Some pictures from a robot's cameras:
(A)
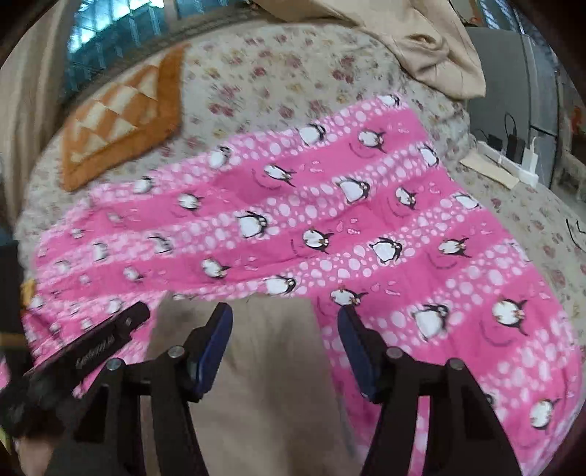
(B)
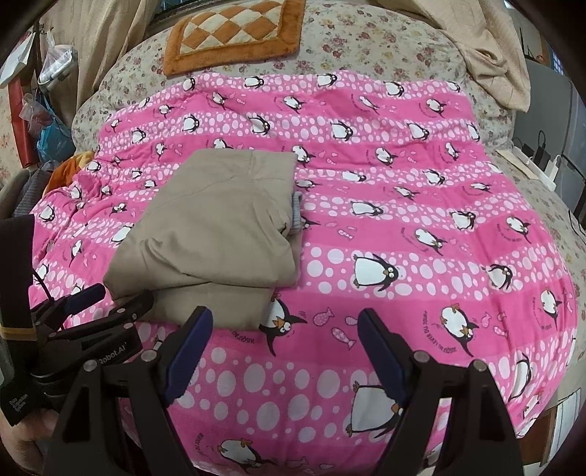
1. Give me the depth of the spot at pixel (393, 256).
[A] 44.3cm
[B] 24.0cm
B
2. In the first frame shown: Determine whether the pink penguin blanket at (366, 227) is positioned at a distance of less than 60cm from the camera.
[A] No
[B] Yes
B
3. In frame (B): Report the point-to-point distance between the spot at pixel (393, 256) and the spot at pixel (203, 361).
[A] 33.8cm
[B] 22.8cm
B
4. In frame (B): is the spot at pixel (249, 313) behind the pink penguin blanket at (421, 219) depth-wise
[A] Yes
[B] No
B
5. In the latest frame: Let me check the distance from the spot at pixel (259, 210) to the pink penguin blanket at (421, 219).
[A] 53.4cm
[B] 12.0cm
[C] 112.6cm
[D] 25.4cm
D
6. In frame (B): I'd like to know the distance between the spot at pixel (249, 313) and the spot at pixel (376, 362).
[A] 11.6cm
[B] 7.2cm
A
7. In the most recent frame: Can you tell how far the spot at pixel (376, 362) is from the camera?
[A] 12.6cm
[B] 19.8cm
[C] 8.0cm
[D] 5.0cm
C
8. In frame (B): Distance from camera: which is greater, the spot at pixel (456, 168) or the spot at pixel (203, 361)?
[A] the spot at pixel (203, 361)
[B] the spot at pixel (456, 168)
B
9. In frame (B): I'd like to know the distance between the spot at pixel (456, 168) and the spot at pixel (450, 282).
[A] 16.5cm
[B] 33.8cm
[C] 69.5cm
B
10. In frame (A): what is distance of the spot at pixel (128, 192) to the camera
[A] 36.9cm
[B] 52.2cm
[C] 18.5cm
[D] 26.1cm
A
